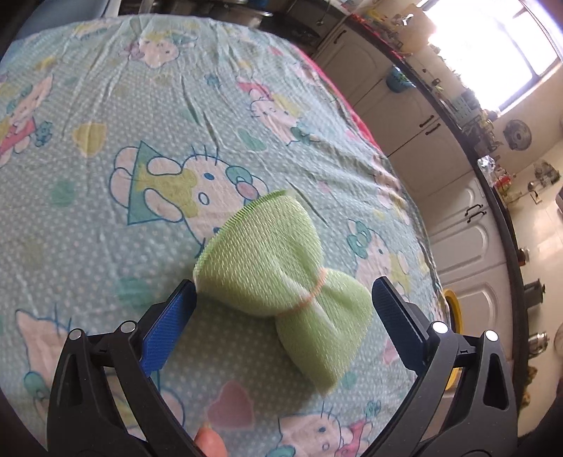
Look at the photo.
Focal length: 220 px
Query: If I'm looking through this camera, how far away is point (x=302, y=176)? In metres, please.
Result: Close to 0.201 m.
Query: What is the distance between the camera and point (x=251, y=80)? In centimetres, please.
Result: Close to 23.0 cm.
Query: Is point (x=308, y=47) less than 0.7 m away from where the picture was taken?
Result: no
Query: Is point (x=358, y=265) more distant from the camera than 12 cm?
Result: yes
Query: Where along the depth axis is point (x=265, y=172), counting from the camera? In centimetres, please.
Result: I'd say 17.9 cm.
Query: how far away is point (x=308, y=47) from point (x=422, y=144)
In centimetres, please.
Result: Approximately 92.3 cm.
